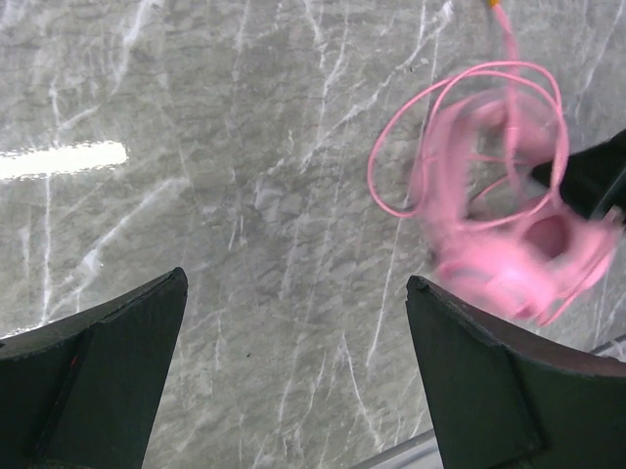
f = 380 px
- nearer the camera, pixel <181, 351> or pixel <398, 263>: pixel <181, 351>
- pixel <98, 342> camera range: 89 millimeters
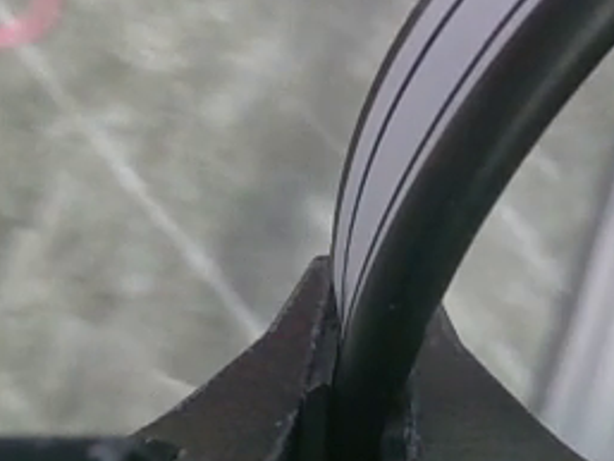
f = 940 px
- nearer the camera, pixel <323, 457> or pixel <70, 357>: pixel <323, 457>
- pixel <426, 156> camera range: 89 millimeters
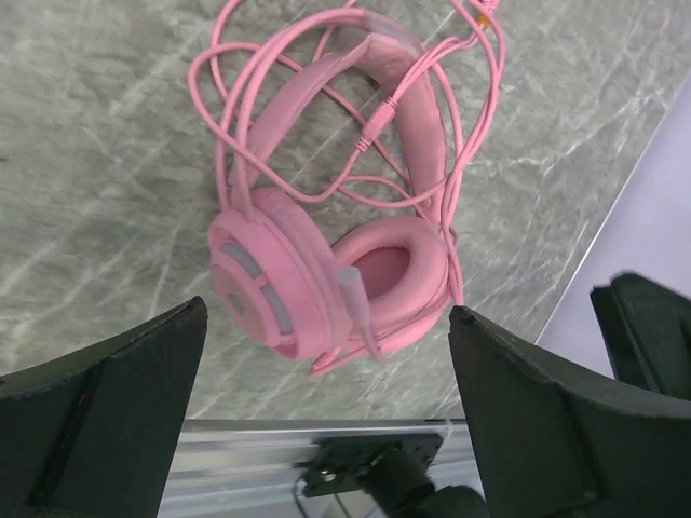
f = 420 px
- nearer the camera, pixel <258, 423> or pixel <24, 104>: pixel <24, 104>
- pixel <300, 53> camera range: 265 millimeters
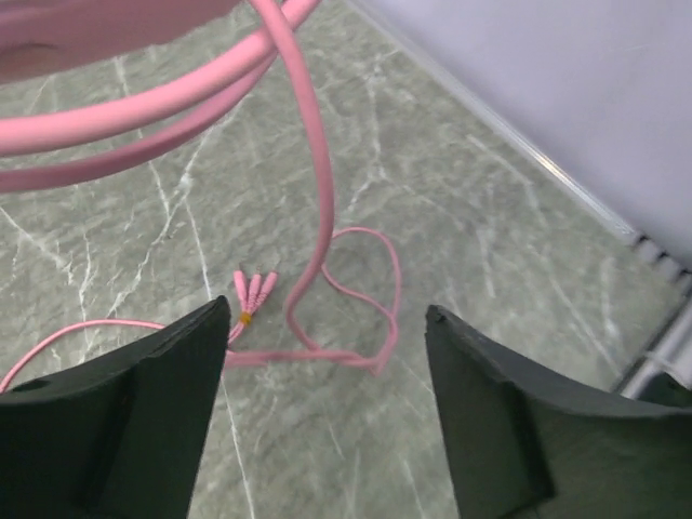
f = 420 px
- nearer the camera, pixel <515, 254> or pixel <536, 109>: pixel <515, 254>
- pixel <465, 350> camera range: 106 millimeters
